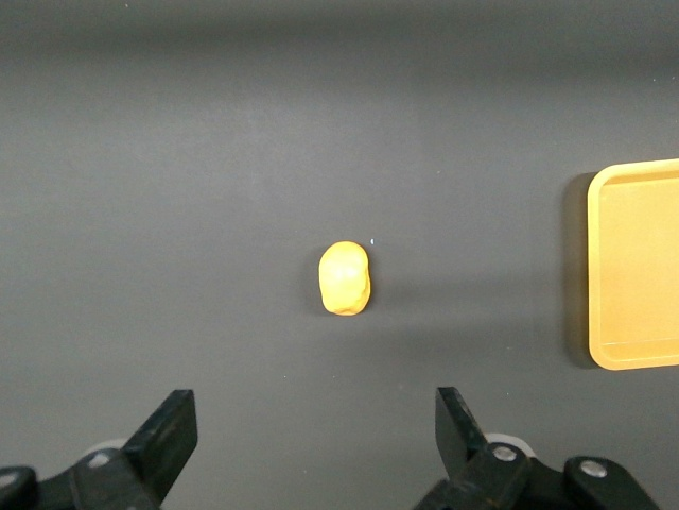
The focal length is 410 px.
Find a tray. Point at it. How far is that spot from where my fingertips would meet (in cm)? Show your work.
Where the fingertips would meet: at (317, 415), depth ≈ 16.4 cm
Tray: at (632, 197), depth ≈ 52.9 cm
Forward = object depth − fingertip depth = 52.9 − 16.4 = 36.5 cm
Right of the fingertips ≈ 38.7 cm
Down from the fingertips ≈ -14.3 cm
Distance = √(forward² + right² + down²) = √(36.5² + 38.7² + (-14.3)²) = 55.1 cm
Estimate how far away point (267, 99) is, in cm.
52.0
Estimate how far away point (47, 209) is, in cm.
53.9
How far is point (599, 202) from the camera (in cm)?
53.1
